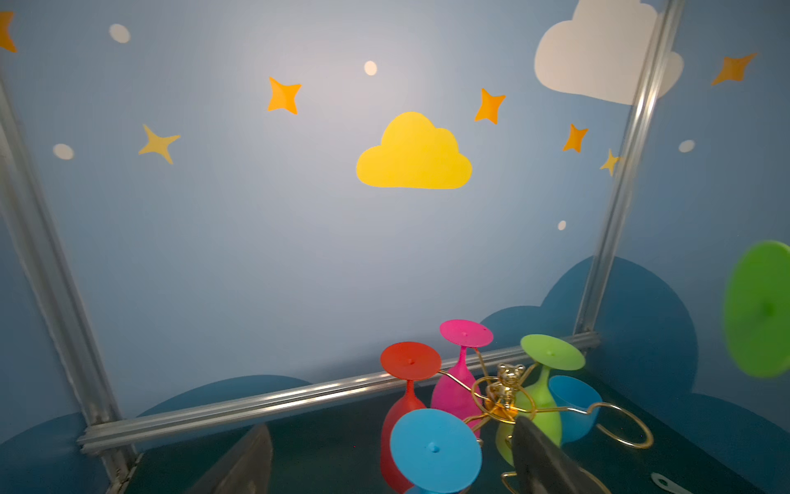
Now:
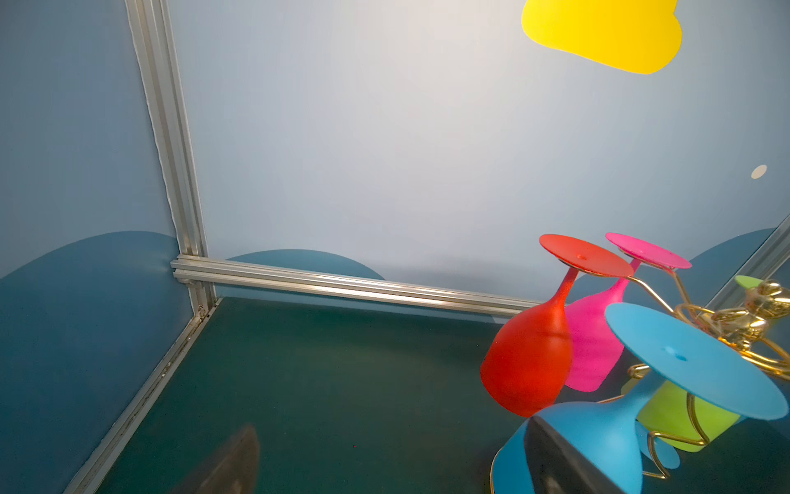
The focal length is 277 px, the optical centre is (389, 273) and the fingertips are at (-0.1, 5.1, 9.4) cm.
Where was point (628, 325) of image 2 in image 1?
[403, 434]
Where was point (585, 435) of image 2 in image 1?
out of view
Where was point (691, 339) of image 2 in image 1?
[447, 429]
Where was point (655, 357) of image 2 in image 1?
[414, 457]
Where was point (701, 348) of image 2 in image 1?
[451, 436]
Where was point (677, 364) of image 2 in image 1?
[428, 459]
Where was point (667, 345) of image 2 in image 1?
[431, 441]
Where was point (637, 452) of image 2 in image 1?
out of view
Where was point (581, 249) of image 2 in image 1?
[412, 353]
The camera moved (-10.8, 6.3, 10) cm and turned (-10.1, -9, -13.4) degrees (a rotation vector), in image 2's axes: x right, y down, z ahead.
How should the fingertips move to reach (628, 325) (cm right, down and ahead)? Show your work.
Match in image 1: (403, 434)
Lens distortion: small
Corrected for the turn = (403, 434) rotated by (10.1, 9, 13.4) degrees = (414, 379)
Shift in x = 414 - 628 = -214 px
Pixels from centre = 414 - 389 = 25 px
Depth = (focal length * move right - pixels from centre * move ahead) / shift = (277 * (-10.8) - 25 * 10) / (-214) = (-2991.6 - 250) / (-214) = -3241.6 / (-214) = 15.1 cm
Right of the camera: about 13.0 cm
Down from the camera: about 2.6 cm
From the fingertips = (right, down, depth) - fingertips = (13.0, 2.6, 15.1) - (-0.1, 5.1, 9.4) = (13.1, -2.5, 5.7) cm
Between the fingers? no
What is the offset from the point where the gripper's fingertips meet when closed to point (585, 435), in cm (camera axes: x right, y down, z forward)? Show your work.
Match in image 1: out of view, so can't triangulate
Depth: about 17.9 cm
Right of the camera: about 12.7 cm
Down from the camera: about 9.7 cm
From the fingertips = (right, down, depth) - fingertips = (12.7, 9.7, 17.9) - (-0.1, 5.1, 9.4) = (12.8, 4.6, 8.5) cm
Between the fingers? no
